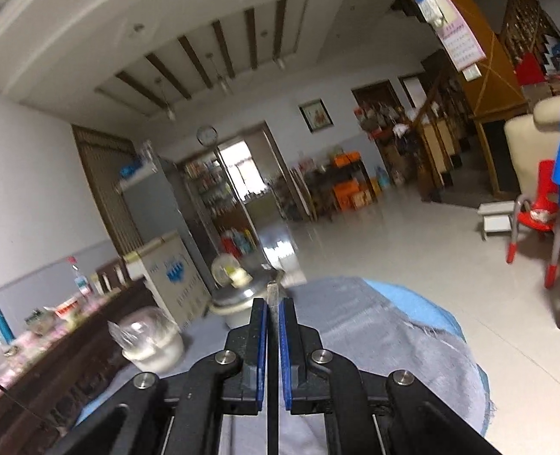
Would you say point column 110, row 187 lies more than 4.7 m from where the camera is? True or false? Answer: false
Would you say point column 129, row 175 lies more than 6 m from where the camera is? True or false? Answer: false
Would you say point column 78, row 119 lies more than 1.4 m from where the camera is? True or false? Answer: true
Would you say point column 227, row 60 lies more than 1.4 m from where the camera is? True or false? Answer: true
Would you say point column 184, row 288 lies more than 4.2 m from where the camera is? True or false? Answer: false
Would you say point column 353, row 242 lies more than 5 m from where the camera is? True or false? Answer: false
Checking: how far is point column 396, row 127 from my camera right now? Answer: Roughly 2.67 m from the viewpoint.
